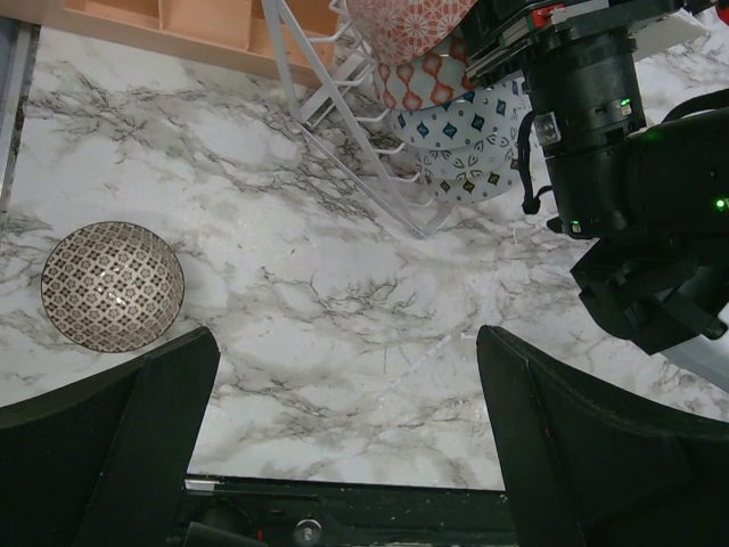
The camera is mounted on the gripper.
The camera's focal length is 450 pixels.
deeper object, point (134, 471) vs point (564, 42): point (564, 42)
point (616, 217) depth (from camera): 25 cm
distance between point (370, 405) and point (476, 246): 22 cm
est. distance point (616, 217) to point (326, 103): 34 cm
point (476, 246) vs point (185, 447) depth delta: 40 cm
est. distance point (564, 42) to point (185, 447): 24 cm
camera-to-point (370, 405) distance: 50 cm
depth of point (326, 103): 49 cm
